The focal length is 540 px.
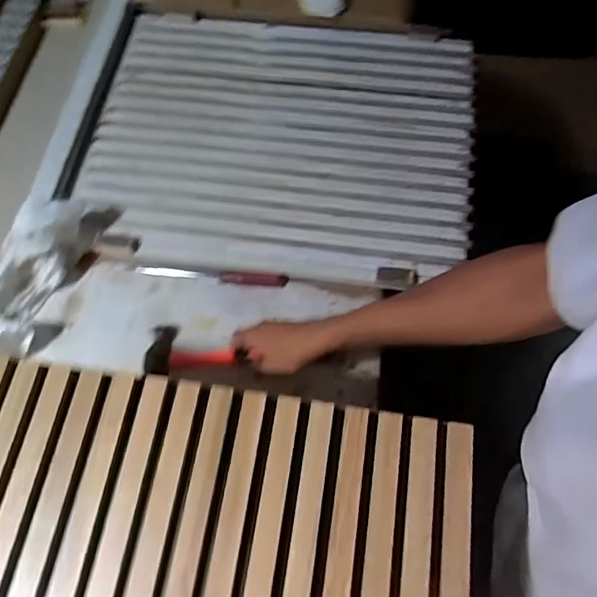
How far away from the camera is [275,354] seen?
1.975ft

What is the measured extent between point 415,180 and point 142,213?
41.3 cm

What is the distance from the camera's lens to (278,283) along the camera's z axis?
0.764m

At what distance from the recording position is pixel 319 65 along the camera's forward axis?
0.944 meters

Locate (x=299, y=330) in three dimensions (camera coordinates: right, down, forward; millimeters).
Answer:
(1, 35, 600)

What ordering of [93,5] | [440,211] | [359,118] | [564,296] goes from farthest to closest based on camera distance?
[93,5], [359,118], [440,211], [564,296]

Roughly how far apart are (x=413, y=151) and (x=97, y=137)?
0.506 metres

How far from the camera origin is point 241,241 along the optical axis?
0.782 metres

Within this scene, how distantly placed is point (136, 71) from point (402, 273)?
23.51 inches

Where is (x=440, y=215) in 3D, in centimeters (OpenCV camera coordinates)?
(20.6, -12.1, 79.0)

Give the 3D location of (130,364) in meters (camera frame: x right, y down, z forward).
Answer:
(-0.237, 0.093, 0.760)

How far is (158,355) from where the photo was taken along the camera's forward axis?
697 millimetres

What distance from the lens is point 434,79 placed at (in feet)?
2.971

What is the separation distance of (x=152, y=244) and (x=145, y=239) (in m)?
0.013

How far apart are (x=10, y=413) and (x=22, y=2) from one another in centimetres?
83.3

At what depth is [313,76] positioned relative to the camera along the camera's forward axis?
92.2 centimetres

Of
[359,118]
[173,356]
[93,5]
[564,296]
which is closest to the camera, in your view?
[564,296]

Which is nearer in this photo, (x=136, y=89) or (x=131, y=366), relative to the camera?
(x=131, y=366)

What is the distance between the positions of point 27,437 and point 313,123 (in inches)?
24.46

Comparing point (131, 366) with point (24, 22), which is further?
point (24, 22)

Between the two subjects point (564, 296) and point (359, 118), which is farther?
point (359, 118)

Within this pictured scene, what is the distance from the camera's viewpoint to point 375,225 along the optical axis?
78.9 cm

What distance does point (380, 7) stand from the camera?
1026 mm
